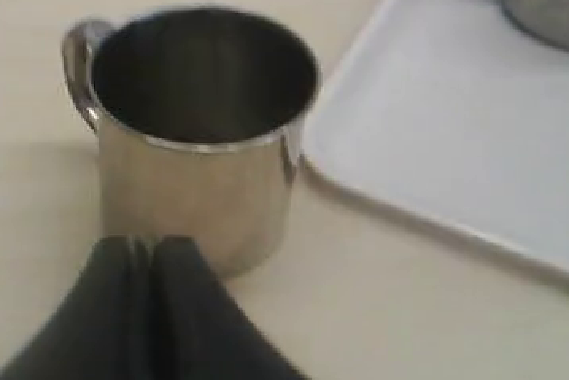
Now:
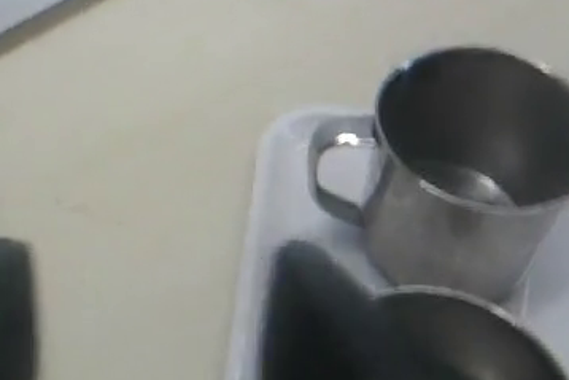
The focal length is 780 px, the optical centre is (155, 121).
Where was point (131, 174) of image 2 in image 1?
out of view
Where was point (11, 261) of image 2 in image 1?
on the gripper
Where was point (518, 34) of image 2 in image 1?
out of view
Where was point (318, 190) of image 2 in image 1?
out of view
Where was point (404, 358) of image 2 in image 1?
on the gripper
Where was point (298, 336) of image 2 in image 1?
on the gripper
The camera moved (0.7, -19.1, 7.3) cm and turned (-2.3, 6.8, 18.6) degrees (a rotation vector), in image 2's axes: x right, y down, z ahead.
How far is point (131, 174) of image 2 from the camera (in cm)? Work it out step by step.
Match in image 1: out of view, so can't triangulate
Depth ≈ 43.1 cm
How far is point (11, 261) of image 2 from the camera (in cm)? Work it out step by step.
Match in image 1: it moves with the camera, so can't triangulate
Depth ≈ 10.5 cm
